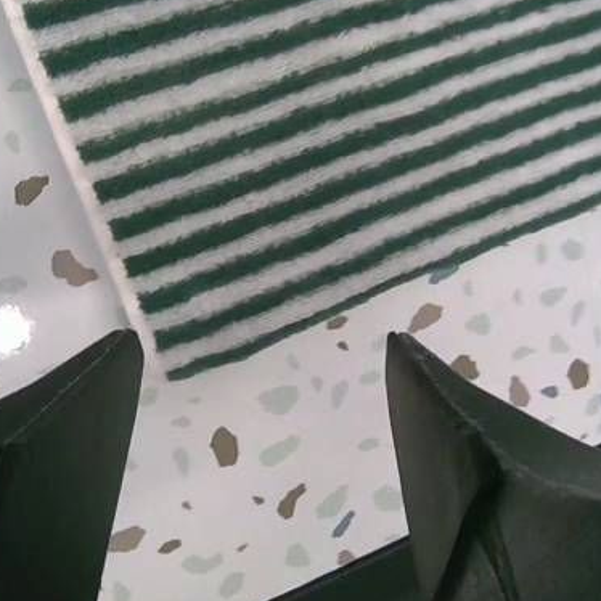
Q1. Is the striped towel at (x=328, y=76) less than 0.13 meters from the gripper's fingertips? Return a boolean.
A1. False

